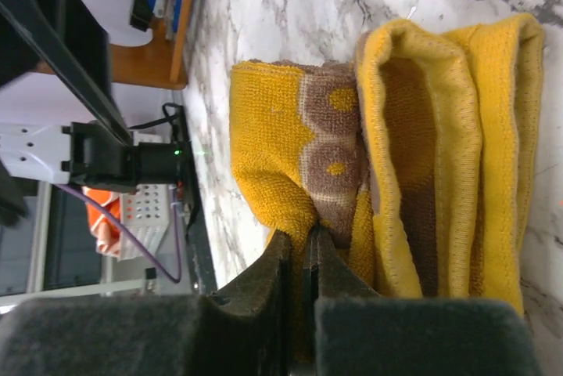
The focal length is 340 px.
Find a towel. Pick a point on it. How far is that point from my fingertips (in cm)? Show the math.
Where the fingertips would meet: pixel (304, 232), depth ≈ 14.9 cm
Towel: pixel (382, 142), depth ≈ 9.4 cm
Ahead = object depth - fingertip depth = 9.4 - 14.9 = -5.5 cm
Right of the fingertips ≈ 2.4 cm
Down from the fingertips ≈ -3.1 cm
Distance = √(ahead² + right² + down²) = √((-5.5)² + 2.4² + (-3.1)²) = 6.8 cm
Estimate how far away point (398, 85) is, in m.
0.113
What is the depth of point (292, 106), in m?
0.122
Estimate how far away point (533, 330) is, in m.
0.098
